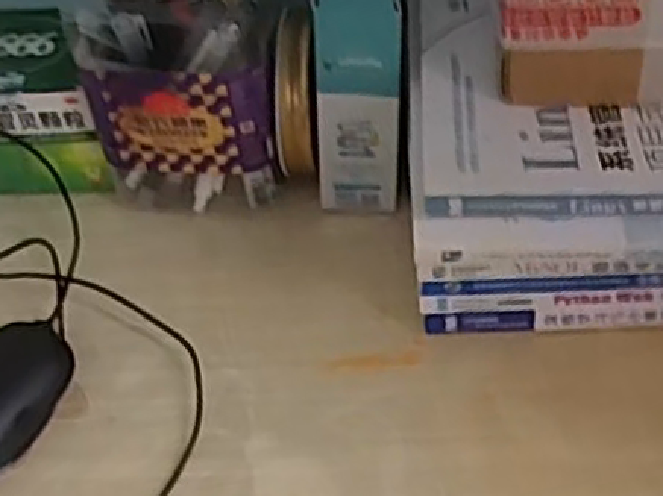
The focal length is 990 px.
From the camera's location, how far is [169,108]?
1.588 ft

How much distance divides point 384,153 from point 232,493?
179 millimetres

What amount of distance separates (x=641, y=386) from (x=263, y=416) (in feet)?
0.565

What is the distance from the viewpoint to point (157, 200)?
0.539 metres

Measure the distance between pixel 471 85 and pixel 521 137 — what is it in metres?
0.040

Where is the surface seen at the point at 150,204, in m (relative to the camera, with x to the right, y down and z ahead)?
(-0.098, -0.024, 0.539)

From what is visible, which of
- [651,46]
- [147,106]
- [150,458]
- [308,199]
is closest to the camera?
[651,46]

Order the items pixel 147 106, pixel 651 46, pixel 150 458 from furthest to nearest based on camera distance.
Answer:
pixel 147 106, pixel 150 458, pixel 651 46

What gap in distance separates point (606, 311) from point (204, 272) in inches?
7.83

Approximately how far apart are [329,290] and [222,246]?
0.212ft

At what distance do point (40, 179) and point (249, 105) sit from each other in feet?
0.449

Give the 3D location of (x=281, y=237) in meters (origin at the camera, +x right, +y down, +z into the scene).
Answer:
(-0.026, -0.006, 0.522)

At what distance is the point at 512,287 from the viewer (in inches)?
17.72

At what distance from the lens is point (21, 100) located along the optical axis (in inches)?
19.99

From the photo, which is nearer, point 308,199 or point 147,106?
point 147,106

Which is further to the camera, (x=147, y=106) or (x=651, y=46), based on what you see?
(x=147, y=106)

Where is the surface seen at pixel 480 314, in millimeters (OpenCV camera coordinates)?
(69, 31, 463)

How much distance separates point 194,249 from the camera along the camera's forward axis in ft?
1.704

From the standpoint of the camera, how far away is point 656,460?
431 millimetres

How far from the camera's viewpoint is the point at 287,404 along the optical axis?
0.455 meters

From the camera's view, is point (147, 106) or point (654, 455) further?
point (147, 106)

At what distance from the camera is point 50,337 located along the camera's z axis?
46.5 centimetres

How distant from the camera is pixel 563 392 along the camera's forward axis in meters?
0.451
